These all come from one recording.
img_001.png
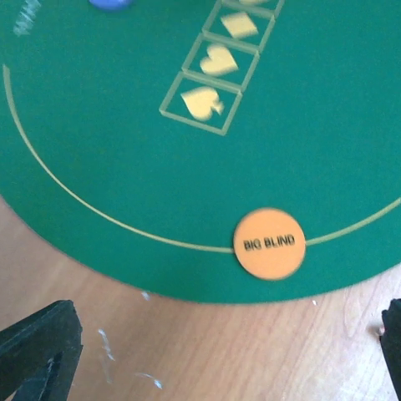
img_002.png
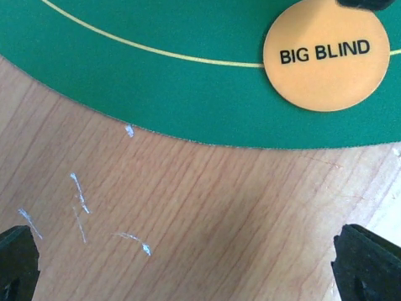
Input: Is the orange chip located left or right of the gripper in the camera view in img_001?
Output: right
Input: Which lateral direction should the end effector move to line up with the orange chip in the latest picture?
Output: right
